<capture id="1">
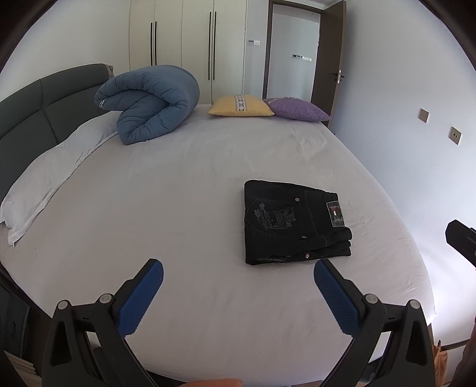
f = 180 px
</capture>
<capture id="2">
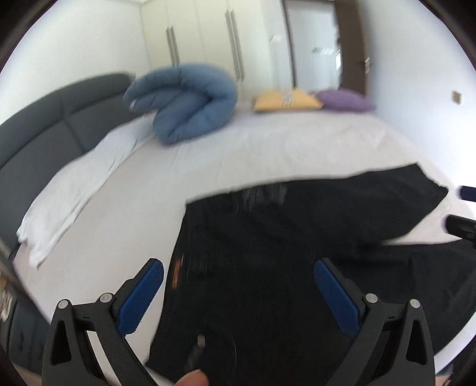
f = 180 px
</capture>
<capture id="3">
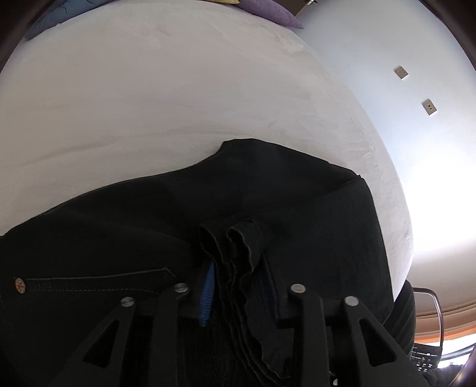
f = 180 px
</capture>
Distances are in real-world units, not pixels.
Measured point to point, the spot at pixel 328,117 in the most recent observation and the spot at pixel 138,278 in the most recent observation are 14.4 in apart.
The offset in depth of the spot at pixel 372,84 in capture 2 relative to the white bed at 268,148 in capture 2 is 30.1 in.
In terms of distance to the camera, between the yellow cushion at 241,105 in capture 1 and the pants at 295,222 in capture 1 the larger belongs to the yellow cushion.
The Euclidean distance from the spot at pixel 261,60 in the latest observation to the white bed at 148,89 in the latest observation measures 8.8 in.
